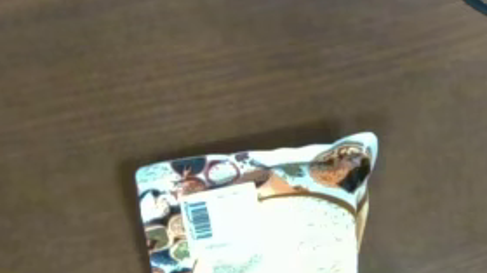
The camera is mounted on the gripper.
Edge to edge, how wide is the barcode label at pixel (221, 211)? Tell me briefly.

The barcode label at pixel (221, 211): about 46mm.

